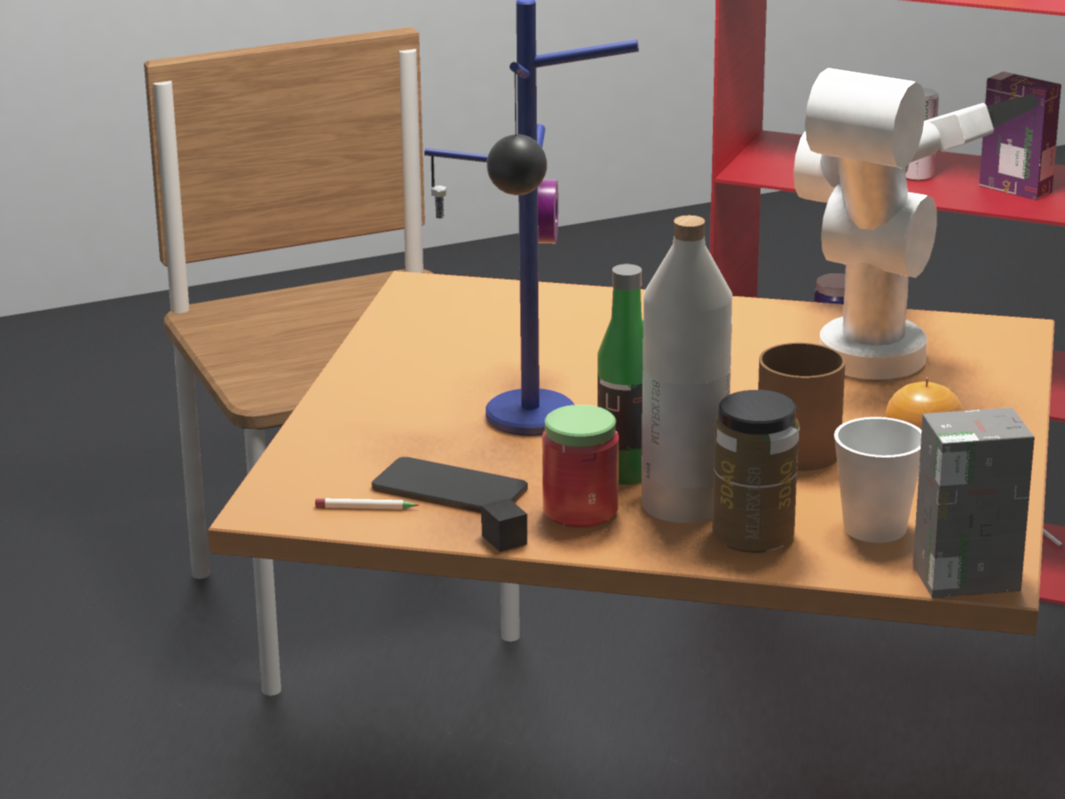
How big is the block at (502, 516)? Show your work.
True span: about 5.0 cm
Edges: (498, 500), (510, 548)
Span in pixels = sqrt((510 - 498)^2 + (548 - 500)^2) = 49 px
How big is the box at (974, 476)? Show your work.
True span: about 17.7 cm
Edges: (967, 594), (979, 410)
Span in pixels = sqrt((979 - 967)^2 + (594 - 410)^2) = 184 px
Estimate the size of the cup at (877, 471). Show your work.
True span: about 12.7 cm
Edges: (877, 417), (877, 541)
Span in pixels = 541 - 417 = 124 px
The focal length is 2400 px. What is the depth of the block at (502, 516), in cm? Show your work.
Distance = focal length * true span / span in pixels = 2400 * 5.0 / 49 = 244.9 cm
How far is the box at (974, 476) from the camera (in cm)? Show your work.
Distance = focal length * true span / span in pixels = 2400 * 17.7 / 184 = 230.9 cm
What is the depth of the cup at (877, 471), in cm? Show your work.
Distance = focal length * true span / span in pixels = 2400 * 12.7 / 124 = 245.8 cm
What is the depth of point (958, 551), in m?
2.274
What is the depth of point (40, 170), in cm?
471.5
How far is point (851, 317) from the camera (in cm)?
274.9
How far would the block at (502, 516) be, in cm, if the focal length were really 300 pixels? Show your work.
Distance = focal length * true span / span in pixels = 300 * 5.0 / 49 = 30.6 cm
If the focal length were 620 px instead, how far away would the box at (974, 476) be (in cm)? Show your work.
Distance = focal length * true span / span in pixels = 620 * 17.7 / 184 = 59.6 cm
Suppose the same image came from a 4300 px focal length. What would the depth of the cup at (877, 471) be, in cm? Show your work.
Distance = focal length * true span / span in pixels = 4300 * 12.7 / 124 = 440.4 cm
